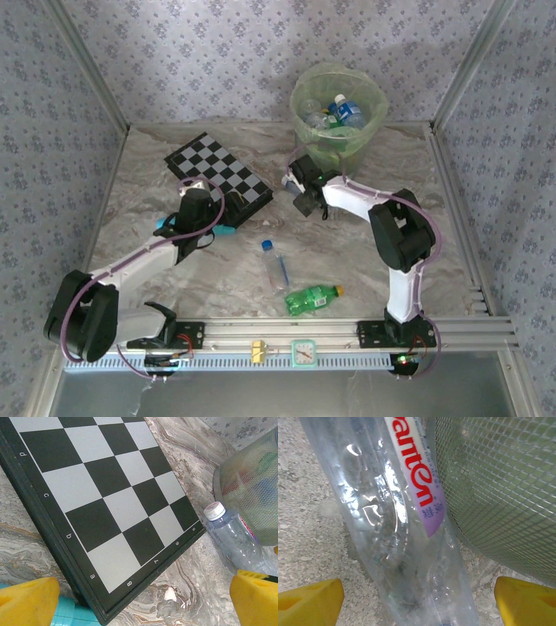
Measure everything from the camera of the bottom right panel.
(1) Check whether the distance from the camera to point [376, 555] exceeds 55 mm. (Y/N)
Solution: Y
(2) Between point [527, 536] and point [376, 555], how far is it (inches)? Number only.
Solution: 4
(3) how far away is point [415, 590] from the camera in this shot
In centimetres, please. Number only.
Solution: 14
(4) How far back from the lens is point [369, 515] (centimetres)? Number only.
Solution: 12
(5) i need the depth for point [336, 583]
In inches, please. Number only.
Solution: 3
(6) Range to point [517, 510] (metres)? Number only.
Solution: 0.07
